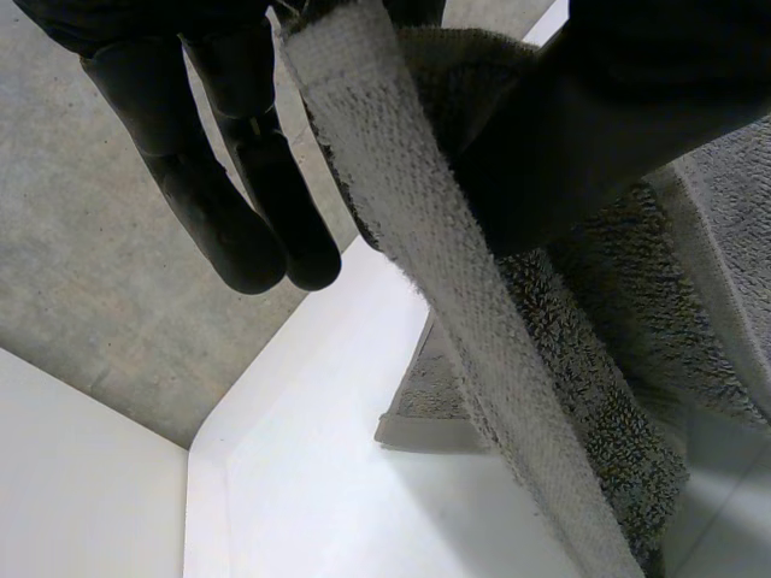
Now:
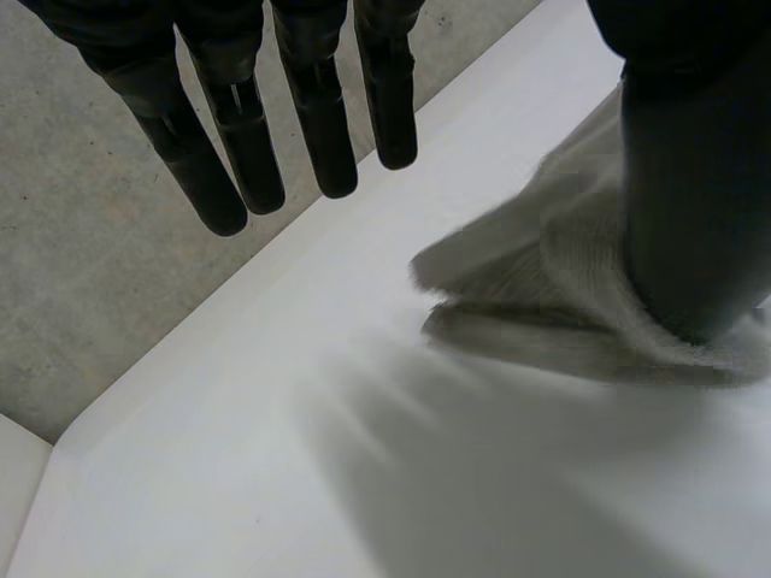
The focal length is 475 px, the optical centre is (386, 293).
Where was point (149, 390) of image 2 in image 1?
[272, 393]
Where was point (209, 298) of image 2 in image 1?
[306, 298]
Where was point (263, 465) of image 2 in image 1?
[426, 460]
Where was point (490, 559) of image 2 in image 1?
[743, 551]
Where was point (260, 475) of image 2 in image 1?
[426, 470]
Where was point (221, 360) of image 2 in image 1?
[342, 359]
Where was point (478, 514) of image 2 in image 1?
[709, 502]
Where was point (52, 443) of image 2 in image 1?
[186, 448]
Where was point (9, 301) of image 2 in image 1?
[133, 322]
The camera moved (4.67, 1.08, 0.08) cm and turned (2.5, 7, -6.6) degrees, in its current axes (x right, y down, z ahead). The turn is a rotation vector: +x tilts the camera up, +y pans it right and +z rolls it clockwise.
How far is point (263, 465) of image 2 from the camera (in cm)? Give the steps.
Same point in image 1: (426, 460)
Lens distortion: small
Without the rotation = (426, 460) rotated by (-2.5, -7, 6.6) degrees = (347, 484)
Disparity in x = 347 − 263 = 84 px
Pixels from centre = 347 − 386 = -39 px
Depth = (focal length × move right − pixels from centre × move ahead) / disparity = (475 × 4.67 − (-39) × 0.08) / 84 = (2218.25 − (-3.12)) / 84 = 2221.37 / 84 = 26.4 cm
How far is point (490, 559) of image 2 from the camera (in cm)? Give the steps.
Same point in image 1: (743, 551)
Lens distortion: small
Without the rotation = (743, 551) rotated by (-2.5, -7, 6.6) degrees = (637, 592)
Disparity in x = 637 − 490 = 147 px
Pixels from centre = 637 − 386 = 251 px
Depth = (focal length × move right − pixels from centre × move ahead) / disparity = (475 × 4.67 − 251 × 0.08) / 147 = (2218.25 − 20.08) / 147 = 2198.17 / 147 = 15.0 cm
